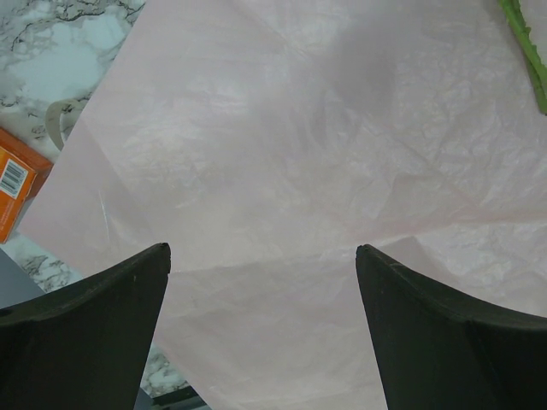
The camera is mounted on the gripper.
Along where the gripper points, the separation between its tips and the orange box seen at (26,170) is 12.6 cm.
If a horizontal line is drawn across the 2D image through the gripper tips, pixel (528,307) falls below it.
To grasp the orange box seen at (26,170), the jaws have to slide left.
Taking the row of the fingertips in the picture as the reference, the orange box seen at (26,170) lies above it.
